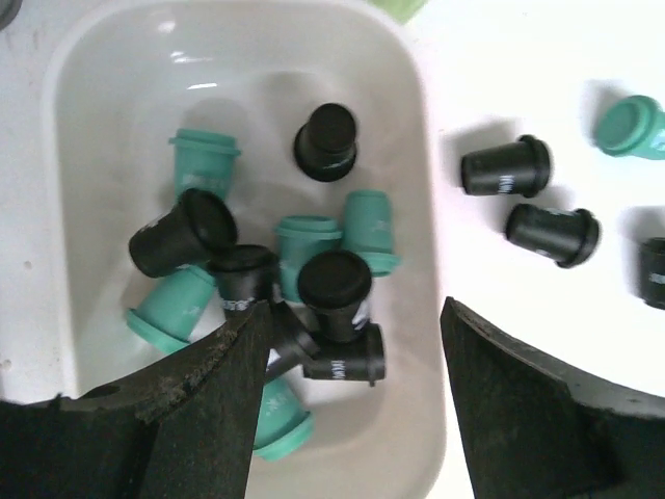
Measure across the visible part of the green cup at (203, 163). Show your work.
Real span ≈ 2.8 cm
Edge pixels: (176, 163), (233, 164)
Apparent span = sqrt((233 - 176)^2 + (164 - 163)^2) = 57 px
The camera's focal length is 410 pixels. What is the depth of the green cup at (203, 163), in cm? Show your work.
Depth = focal length * real span / apparent span = 410 * 2.8 / 57 = 20.1 cm
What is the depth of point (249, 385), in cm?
11.3
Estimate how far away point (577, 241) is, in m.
0.226
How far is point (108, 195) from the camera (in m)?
0.200
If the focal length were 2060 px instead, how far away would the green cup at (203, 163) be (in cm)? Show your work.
Depth = focal length * real span / apparent span = 2060 * 2.8 / 57 = 101.2 cm
